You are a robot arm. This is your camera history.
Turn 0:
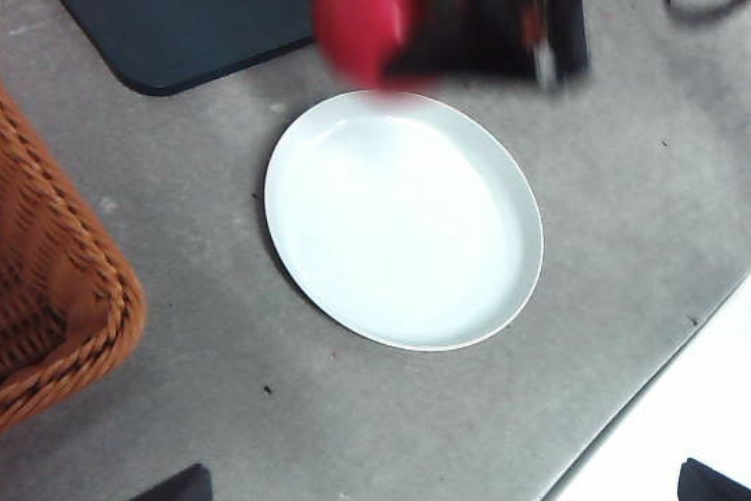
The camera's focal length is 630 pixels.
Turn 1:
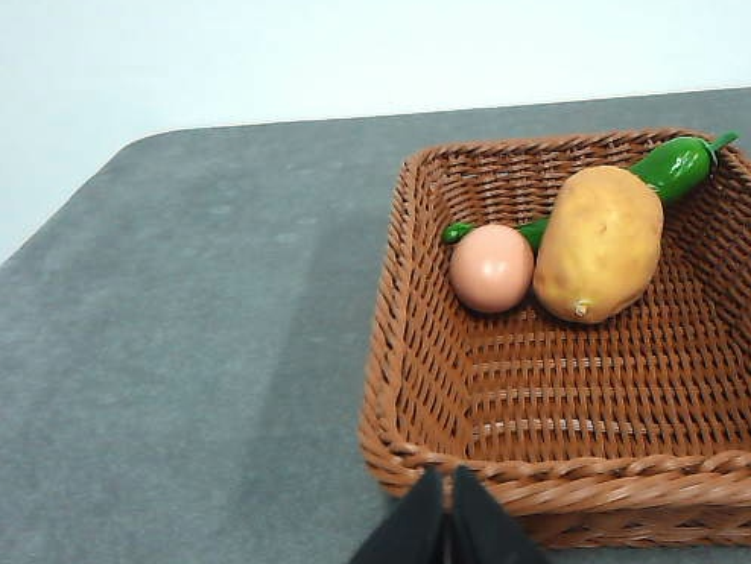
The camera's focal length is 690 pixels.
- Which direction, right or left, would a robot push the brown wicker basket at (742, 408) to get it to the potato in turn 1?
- left
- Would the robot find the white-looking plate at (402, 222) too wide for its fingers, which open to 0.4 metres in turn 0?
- no
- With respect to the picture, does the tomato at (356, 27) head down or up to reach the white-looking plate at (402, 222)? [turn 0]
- down
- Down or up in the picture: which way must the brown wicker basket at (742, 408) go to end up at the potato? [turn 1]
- up
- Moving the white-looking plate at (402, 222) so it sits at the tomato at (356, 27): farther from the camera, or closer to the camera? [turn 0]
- closer
